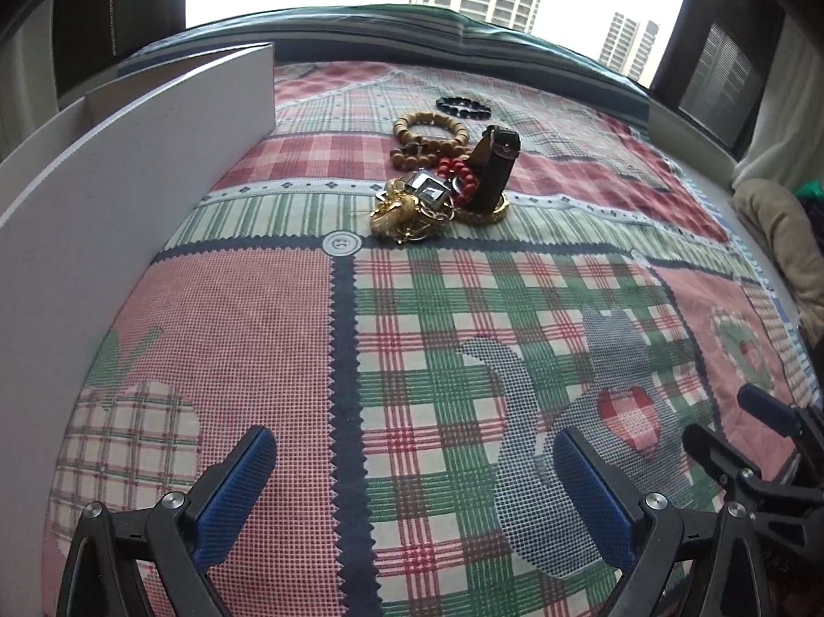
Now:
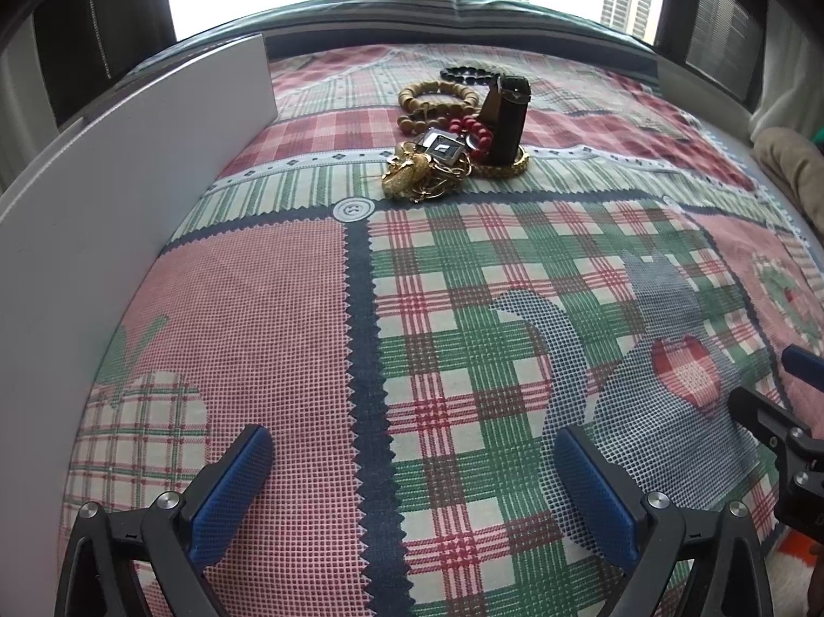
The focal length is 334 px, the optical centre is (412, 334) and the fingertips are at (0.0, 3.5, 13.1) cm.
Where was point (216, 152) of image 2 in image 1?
[213, 162]
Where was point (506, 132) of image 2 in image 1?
[491, 182]
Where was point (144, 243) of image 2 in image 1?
[139, 250]
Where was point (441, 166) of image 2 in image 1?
[426, 210]
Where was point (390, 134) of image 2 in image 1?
[381, 165]
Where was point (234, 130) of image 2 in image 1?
[233, 140]
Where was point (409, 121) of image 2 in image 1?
[401, 155]
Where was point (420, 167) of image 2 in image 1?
[407, 209]
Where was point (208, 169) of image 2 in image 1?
[204, 179]
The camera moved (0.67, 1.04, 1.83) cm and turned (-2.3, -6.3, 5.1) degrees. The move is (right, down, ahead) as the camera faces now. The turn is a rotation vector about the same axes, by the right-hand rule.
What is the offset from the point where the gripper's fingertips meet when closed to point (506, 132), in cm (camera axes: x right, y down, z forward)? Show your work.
Same point in image 1: (491, 182)
Lens distortion: too large to triangulate
Depth by eye ≈ 17.2 cm
Right of the camera ≈ 5.8 cm
Down from the camera ≈ -12.4 cm
From the fingertips = (right, down, depth) - fingertips = (5.8, -12.4, 17.2) - (0.0, 3.5, 13.1) = (5.8, -15.9, 4.1) cm
Between the fingers? no
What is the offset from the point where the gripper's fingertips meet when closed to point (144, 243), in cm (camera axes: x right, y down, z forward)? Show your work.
Same point in image 1: (139, 250)
Lens distortion: significant, but it mostly cancels in the depth
With the camera's turn undone = (139, 250) rotated by (2.3, 6.3, -5.1) degrees = (187, 264)
Shift in x = 187 - 144 = 43 px
Pixels from centre = 187 - 412 = -225 px
Depth = (focal length * move right - pixels from centre * move ahead) / shift = (334 * 0.67 - (-225) * 1.83) / 43 = (223.78 - (-411.75)) / 43 = 635.53 / 43 = 14.8 cm
Right of the camera ≈ -16.2 cm
Down from the camera ≈ -5.5 cm
From the fingertips = (right, down, depth) - fingertips = (-16.2, -5.5, 14.8) - (0.0, 3.5, 13.1) = (-16.2, -9.0, 1.7) cm
Between the fingers? no
